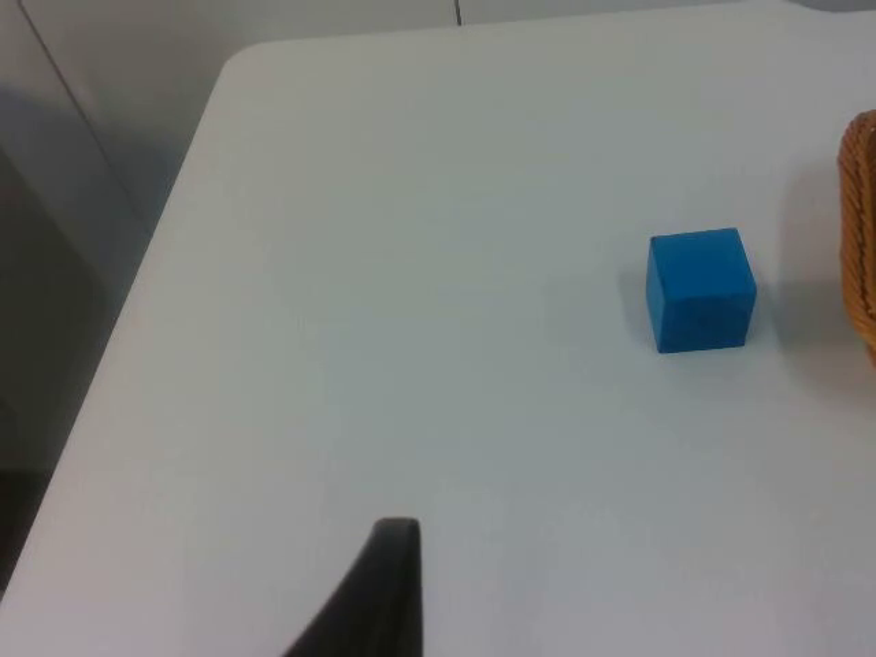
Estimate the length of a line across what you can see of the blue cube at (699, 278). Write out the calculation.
Real size ≈ 6.9 cm
Endpoints: (695, 231), (707, 350)
Size in pixels = √((707 - 695)² + (350 - 231)²) = 120 px
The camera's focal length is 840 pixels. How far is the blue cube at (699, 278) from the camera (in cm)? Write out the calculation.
Distance from the camera = focal length · real size / size in pixels = 840 · 6.9 / 120 = 48.3 cm
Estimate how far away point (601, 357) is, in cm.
49.6
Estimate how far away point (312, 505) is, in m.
0.456
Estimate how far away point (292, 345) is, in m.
0.534
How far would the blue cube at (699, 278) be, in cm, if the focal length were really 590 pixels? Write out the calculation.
Distance from the camera = focal length · real size / size in pixels = 590 · 6.9 / 120 = 33.9 cm
